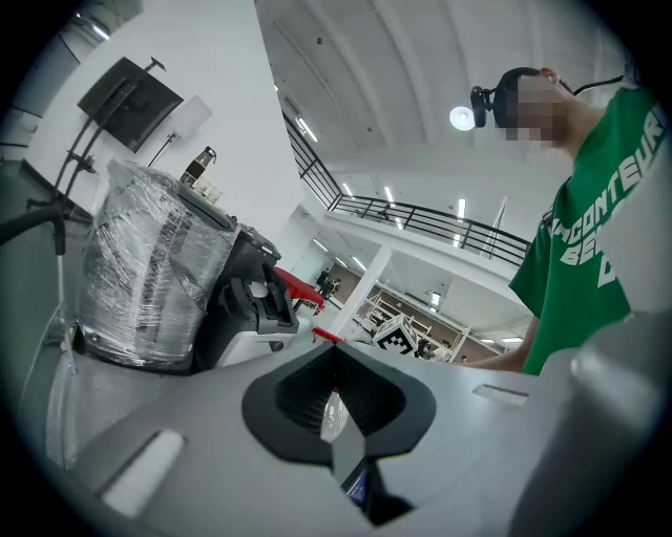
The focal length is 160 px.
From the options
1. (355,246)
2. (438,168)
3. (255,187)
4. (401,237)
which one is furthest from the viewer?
(355,246)

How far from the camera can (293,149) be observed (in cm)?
341.3

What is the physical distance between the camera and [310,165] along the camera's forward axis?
3884 millimetres

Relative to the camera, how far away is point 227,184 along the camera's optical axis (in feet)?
5.33

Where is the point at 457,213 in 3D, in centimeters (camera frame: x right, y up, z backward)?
(438.9, 192.0, -471.7)

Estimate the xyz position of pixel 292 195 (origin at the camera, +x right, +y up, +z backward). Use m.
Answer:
(-0.669, 1.141, -2.372)

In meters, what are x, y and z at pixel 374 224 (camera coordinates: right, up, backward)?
(0.944, 0.998, -3.643)

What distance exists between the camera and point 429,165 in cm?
407.2

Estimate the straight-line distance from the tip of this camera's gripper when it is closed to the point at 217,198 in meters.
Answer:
0.99

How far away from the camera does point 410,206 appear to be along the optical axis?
142.78 inches

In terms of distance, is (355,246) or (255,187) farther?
(355,246)

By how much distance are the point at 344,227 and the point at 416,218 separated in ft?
6.20

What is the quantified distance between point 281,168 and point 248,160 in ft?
1.67

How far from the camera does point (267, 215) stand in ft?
7.24

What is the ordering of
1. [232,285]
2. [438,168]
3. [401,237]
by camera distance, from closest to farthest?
[232,285]
[401,237]
[438,168]

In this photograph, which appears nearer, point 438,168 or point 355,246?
point 438,168

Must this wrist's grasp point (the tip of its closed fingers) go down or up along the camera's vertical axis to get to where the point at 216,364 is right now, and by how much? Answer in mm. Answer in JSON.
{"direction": "down", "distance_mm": 573}

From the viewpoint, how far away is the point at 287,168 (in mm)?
2103

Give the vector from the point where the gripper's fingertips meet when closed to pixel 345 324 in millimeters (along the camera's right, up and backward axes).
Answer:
(233, -1155, -3097)

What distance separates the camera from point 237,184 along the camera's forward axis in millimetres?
1716

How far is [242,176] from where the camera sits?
1.72 m

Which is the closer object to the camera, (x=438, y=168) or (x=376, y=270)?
(x=376, y=270)

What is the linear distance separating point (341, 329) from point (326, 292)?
3212 millimetres

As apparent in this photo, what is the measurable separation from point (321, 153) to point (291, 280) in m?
6.90

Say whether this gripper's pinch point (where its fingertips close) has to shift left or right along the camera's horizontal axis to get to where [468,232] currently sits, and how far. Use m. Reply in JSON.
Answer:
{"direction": "right", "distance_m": 2.694}

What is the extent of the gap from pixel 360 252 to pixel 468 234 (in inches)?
149.27

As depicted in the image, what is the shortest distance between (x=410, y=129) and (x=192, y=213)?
225.11 inches
